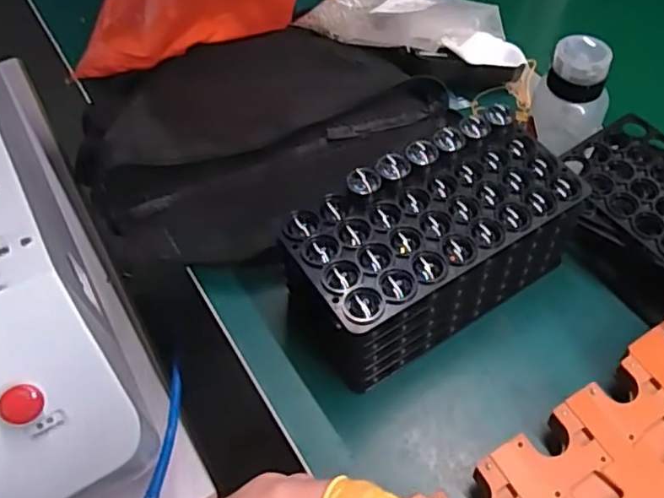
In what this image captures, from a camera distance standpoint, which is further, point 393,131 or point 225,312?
point 393,131

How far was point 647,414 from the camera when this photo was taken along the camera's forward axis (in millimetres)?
353

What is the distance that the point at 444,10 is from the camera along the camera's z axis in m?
0.584

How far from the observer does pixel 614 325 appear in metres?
0.412

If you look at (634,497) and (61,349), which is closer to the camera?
(634,497)

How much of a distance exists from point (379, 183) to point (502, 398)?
16.9 centimetres

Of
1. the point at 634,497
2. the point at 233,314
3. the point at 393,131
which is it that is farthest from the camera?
the point at 393,131

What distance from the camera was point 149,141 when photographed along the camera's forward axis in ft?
1.755

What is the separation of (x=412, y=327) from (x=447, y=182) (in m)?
0.102

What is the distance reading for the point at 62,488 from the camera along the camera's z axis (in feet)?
1.727

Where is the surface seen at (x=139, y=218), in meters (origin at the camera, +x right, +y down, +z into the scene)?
(-0.149, -0.025, 0.514)

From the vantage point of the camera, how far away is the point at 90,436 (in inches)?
20.84

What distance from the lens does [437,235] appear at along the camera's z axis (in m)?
0.380

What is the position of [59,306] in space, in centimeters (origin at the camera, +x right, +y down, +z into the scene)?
(-20.9, 4.5, 51.7)

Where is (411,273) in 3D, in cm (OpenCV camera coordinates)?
(5.0, 1.5, 36.7)

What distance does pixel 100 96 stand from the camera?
59.9 cm

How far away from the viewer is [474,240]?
37.6cm

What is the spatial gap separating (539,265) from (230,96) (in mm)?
307

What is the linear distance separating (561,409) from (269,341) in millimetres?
207

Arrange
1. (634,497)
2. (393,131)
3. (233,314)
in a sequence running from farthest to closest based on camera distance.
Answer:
(393,131) → (233,314) → (634,497)

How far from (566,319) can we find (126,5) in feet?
1.382

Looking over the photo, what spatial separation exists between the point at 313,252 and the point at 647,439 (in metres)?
0.235

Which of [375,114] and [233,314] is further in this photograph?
[375,114]
